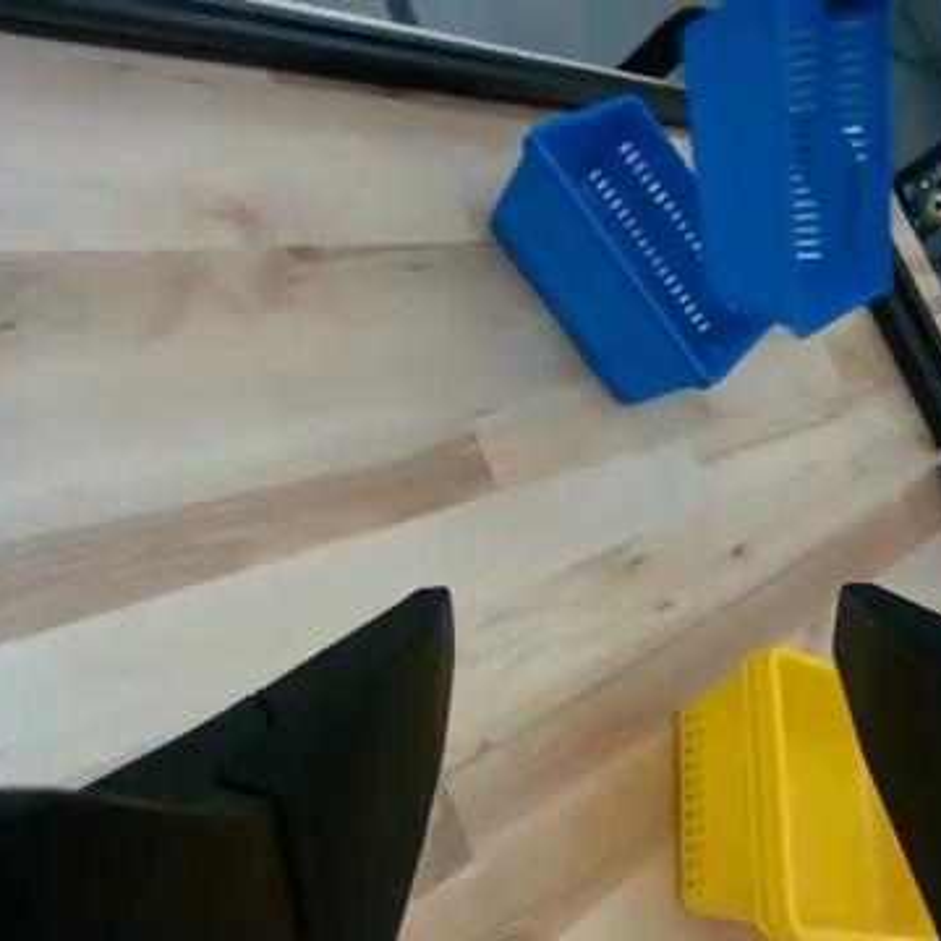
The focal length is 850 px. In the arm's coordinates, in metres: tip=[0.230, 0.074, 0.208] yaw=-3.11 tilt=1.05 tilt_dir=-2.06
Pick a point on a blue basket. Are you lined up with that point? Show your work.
Blue basket: at (788, 56)
Going straight down, the gripper lands at: (135, 804)
Error right in the image ≈ 0.135 m
Error up in the image ≈ 0.280 m
Image right, in the arm's axes = (cos(yaw), sin(yaw)) = (cos(-3.11), sin(-3.11)) = (-1.000, -0.032)
Image up, in the arm's axes = (-sin(yaw), cos(yaw)) = (0.032, -1.000)
Move = error right × image right + error up × image up = 0.135 × (-1.000, -0.032) + 0.280 × (0.032, -1.000) = (-0.126, -0.284) m
Target = tip + move = (0.230, 0.074) + (-0.126, -0.284) = (0.104, -0.210) m
Length of the move = √((-0.126)² + (-0.284)²) = 0.311 m
Lined up (within 0.02 m)? 0.311 ≥ 0.02, so no
